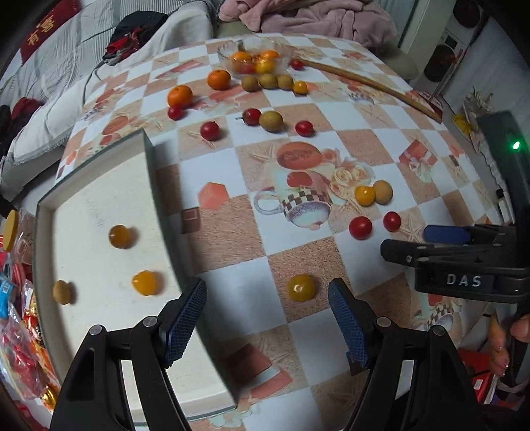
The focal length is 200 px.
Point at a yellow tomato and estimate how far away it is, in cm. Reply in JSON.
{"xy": [300, 287], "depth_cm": 15.2}
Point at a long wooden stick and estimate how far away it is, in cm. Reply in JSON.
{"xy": [374, 86], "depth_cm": 28.7}
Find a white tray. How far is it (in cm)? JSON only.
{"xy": [99, 185], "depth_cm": 19.2}
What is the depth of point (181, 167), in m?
0.206
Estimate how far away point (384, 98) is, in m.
0.282
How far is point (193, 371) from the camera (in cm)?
13.4
